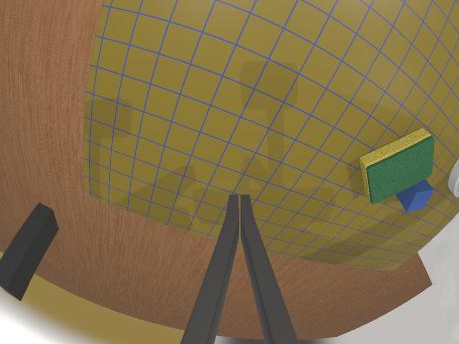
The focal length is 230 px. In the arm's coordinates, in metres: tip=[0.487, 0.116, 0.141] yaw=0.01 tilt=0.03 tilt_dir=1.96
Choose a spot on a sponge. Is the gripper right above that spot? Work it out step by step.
Sponge: at (397, 165)
Spot straight below the gripper: (240, 140)
Gap right in the image ≈ 0.163 m
Gap up in the image ≈ -0.014 m
Image right, in the arm's axes = (cos(yaw), sin(yaw)) = (cos(0.01), sin(0.01)) = (1.000, 0.010)
Image up, in the arm's axes = (-sin(yaw), cos(yaw)) = (-0.010, 1.000)
Move = gap right × image right + gap up × image up = 0.163 × (1.000, 0.010) + (-0.014) × (-0.010, 1.000) = (0.163, -0.012) m
Goal = tip + move = (0.487, 0.116) + (0.163, -0.012) = (0.650, 0.104) m
Distance to move = √(0.163² + (-0.012)²) = 0.163 m
Lined up (within 0.02 m)? 0.163 ≥ 0.02, so no
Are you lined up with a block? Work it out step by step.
Block: at (415, 196)
Spot straight below the gripper: (240, 140)
Gap right in the image ≈ 0.207 m
Gap up in the image ≈ -0.052 m
Image right, in the arm's axes = (cos(yaw), sin(yaw)) = (cos(0.01), sin(0.01)) = (1.000, 0.010)
Image up, in the arm's axes = (-sin(yaw), cos(yaw)) = (-0.010, 1.000)
Move = gap right × image right + gap up × image up = 0.207 × (1.000, 0.010) + (-0.052) × (-0.010, 1.000) = (0.208, -0.050) m
Goal = tip + move = (0.487, 0.116) + (0.208, -0.050) = (0.695, 0.066) m
Distance to move = √(0.208² + (-0.050)²) = 0.214 m
Lined up (within 0.02 m)? 0.214 ≥ 0.02, so no
